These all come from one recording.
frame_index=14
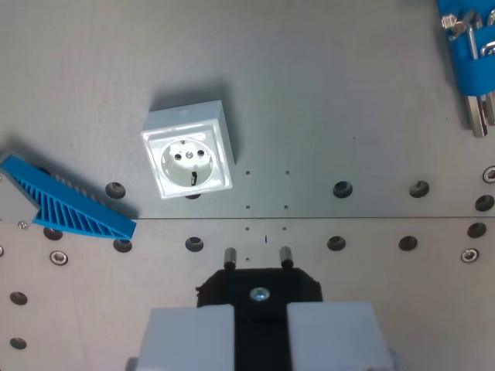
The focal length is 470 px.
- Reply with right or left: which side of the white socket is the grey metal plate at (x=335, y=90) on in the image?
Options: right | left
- right
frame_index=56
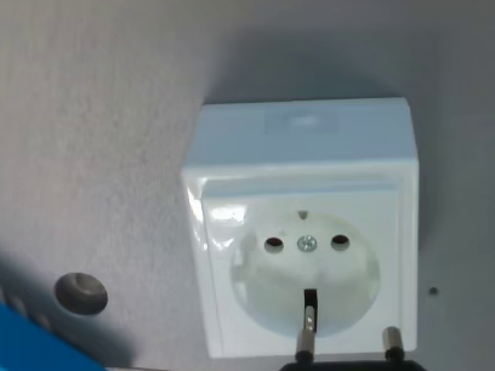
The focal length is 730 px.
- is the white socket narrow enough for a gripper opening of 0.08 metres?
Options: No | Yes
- Yes
